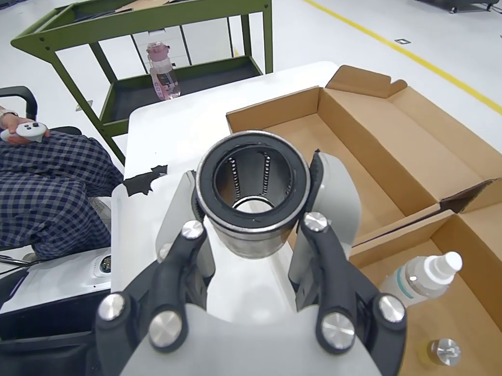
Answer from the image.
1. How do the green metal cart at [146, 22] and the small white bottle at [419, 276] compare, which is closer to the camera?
The small white bottle
